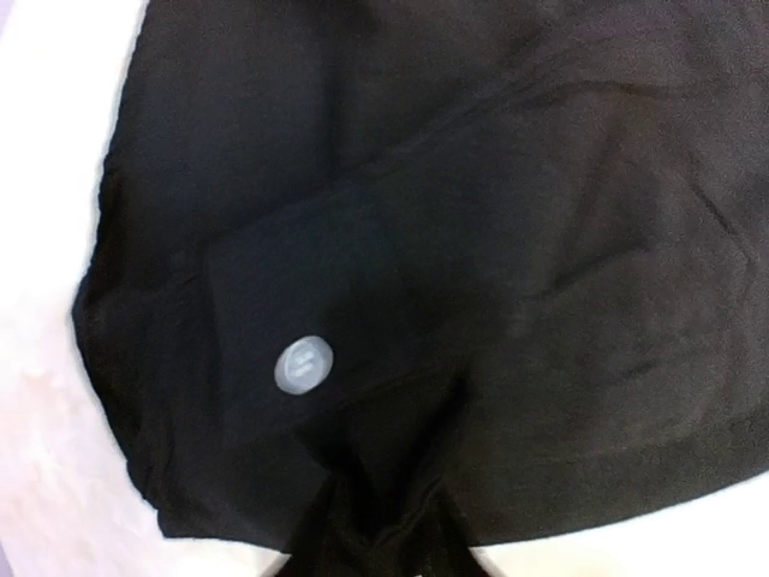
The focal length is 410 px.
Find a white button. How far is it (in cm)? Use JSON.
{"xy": [303, 367], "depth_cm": 11.3}
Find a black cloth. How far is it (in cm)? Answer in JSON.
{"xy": [506, 198], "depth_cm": 10.8}
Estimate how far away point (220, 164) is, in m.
0.125
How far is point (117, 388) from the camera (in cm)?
12.4
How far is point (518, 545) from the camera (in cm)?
11.2
